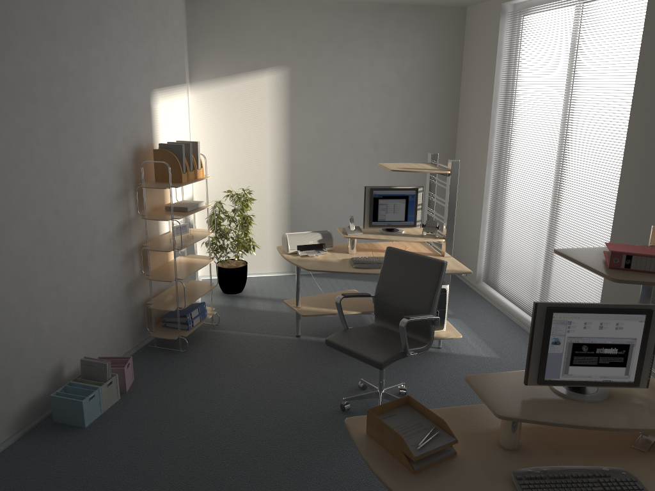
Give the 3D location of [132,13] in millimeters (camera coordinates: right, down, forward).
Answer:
(-1472, -1758, 4288)

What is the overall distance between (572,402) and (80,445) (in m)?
2.83

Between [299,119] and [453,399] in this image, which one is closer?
[453,399]

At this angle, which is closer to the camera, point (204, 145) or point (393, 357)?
point (393, 357)

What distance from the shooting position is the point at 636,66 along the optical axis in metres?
4.02

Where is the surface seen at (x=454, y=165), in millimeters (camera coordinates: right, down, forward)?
(1049, -658, 4687)

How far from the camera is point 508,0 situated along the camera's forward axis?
535 cm

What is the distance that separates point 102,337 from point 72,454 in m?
1.08

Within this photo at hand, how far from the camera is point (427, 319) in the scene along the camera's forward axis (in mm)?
3609

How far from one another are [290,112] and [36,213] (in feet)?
10.6

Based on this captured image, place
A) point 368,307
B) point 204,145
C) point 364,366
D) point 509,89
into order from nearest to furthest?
1. point 364,366
2. point 368,307
3. point 509,89
4. point 204,145

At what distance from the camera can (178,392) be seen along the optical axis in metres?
4.09

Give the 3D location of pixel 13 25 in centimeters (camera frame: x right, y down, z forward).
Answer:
(-180, -126, 324)

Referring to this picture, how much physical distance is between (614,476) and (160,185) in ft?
11.6

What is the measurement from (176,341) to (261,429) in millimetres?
1560

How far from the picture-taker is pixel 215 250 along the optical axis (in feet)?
19.1

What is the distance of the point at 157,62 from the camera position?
465cm

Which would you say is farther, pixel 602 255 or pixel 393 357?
pixel 393 357

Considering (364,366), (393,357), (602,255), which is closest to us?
(602,255)

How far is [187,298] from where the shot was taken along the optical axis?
4807 millimetres

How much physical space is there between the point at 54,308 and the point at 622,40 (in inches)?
174

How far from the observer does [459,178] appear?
6.57 meters

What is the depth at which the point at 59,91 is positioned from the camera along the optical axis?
3.64 metres
